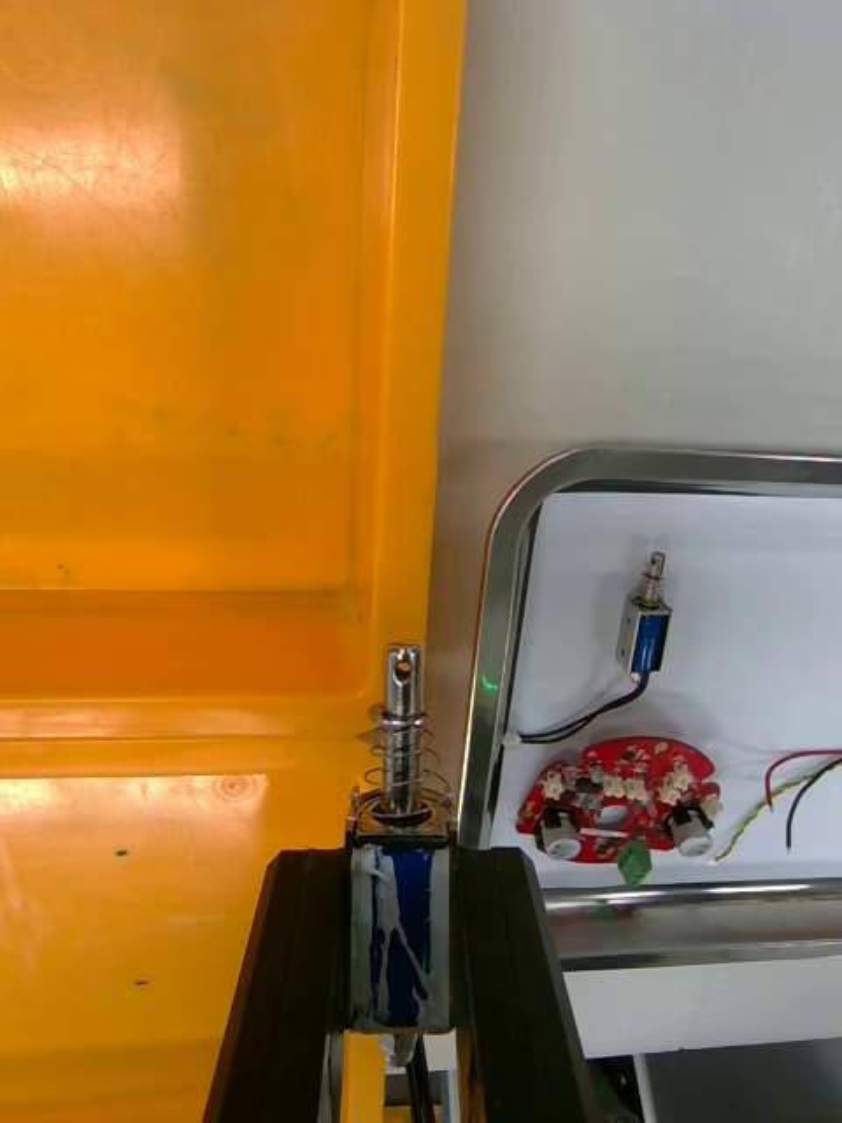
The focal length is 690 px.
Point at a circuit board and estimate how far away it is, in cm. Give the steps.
Pixel: (614, 793)
Edges: (518, 819), (709, 780)
Apparent size = sqrt((709 - 518)^2 + (819 - 780)^2) = 195 px
True size ≈ 9.0 cm
Distance from the camera = focal length * true size / apparent size = 690 * 9.0 / 195 = 31.8 cm
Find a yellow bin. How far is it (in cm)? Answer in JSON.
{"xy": [223, 293], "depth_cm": 23.0}
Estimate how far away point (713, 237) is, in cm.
24.1
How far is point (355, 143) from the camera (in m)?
0.217
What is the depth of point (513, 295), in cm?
24.2
